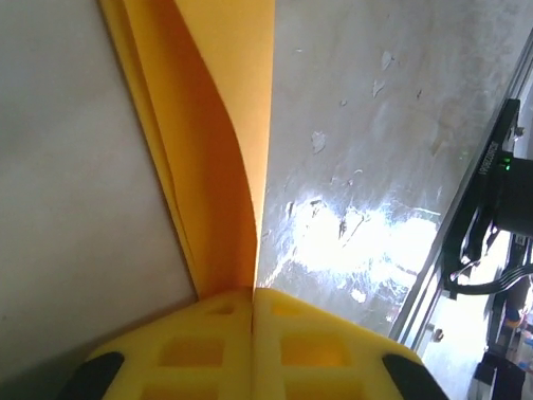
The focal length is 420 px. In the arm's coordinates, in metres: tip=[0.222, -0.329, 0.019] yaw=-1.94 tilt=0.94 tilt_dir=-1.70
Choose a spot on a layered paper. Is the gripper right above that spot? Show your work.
Layered paper: pixel (204, 59)
Going straight down, the gripper lands at: (233, 301)
Error right in the image ≈ -0.015 m
Error up in the image ≈ 0.055 m
Image right, in the arm's axes = (cos(yaw), sin(yaw)) = (cos(-1.94), sin(-1.94)) = (-0.361, -0.933)
Image up, in the arm's axes = (-sin(yaw), cos(yaw)) = (0.933, -0.361)
Move = error right × image right + error up × image up = -0.015 × (-0.361, -0.933) + 0.055 × (0.933, -0.361) = (0.057, -0.006) m
Target = tip + move = (0.222, -0.329) + (0.057, -0.006) = (0.279, -0.335) m
Length of the move = √(0.057² + (-0.006)²) = 0.057 m
Lined up (within 0.02 m)? 0.057 ≥ 0.02, so no
